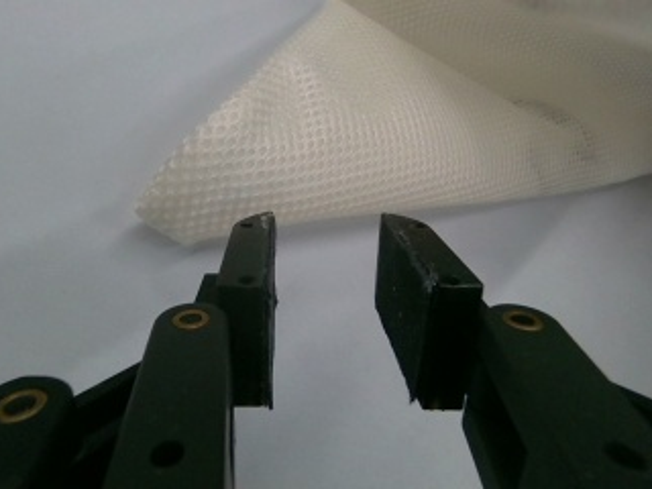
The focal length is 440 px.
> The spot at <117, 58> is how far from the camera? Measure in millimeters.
Roughly 180 millimeters from the viewpoint.
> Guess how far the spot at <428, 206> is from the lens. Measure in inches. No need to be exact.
9 inches, roughly.
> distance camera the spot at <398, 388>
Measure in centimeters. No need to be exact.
That's 18 centimeters.
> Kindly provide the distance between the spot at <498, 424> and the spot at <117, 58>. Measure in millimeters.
roughly 191 millimeters
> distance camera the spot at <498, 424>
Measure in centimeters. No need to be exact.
Close to 7 centimeters.
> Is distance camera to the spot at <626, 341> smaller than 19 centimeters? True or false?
False
